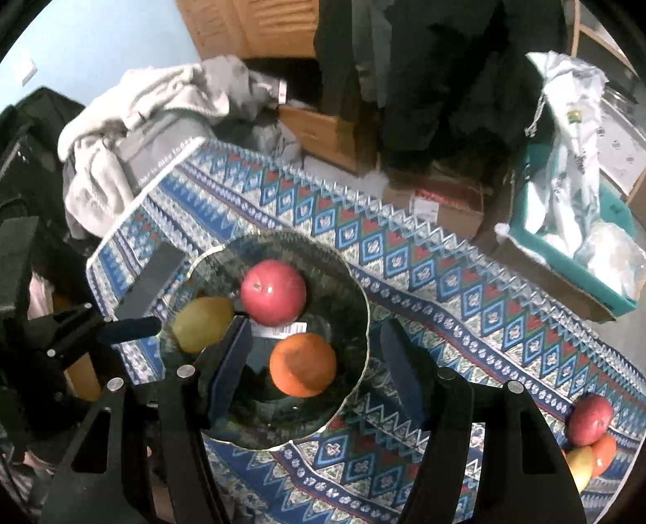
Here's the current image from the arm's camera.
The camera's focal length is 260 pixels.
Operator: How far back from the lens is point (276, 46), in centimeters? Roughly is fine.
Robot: approx. 53 centimeters
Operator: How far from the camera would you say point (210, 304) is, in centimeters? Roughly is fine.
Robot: approx. 26 centimeters
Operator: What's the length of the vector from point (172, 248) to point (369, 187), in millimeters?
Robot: approx. 651 millimeters
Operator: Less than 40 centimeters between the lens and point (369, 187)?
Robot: no
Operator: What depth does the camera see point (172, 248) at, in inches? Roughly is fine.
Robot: approx. 14 inches
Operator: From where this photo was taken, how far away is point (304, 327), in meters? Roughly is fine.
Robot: approx. 0.28 meters
